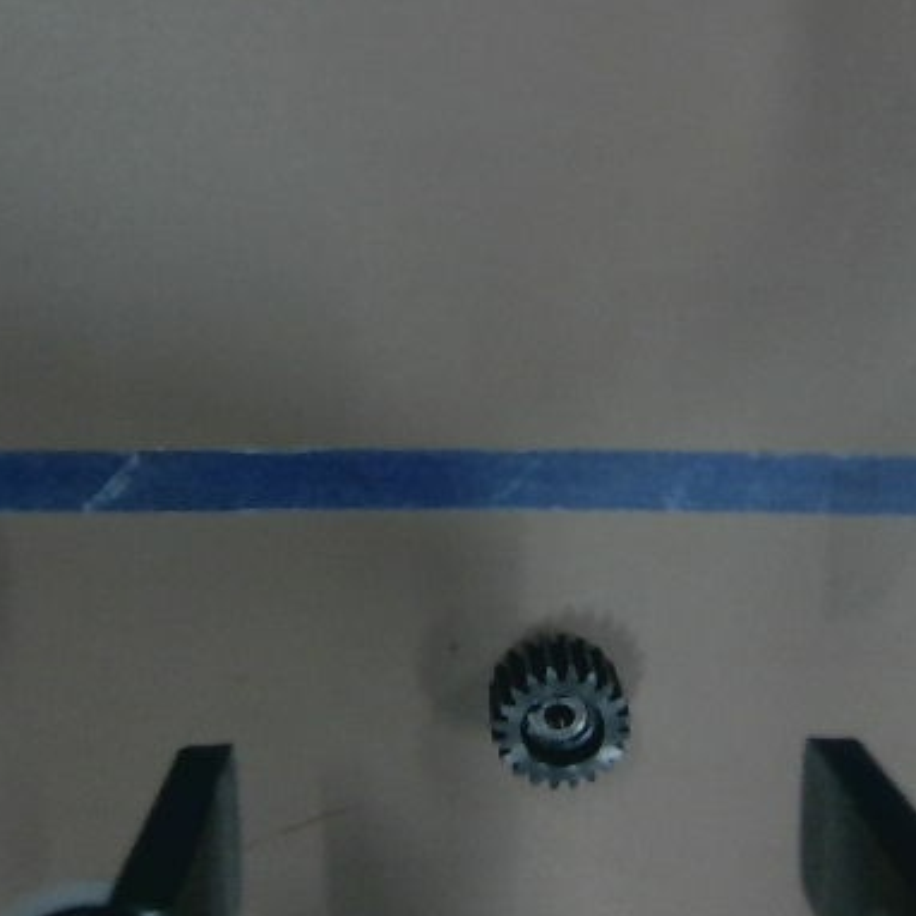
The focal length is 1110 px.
need width of the bearing gear at (557,696)
Report lengths in cm. Answer in JSON.
=> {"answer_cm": 2.1}
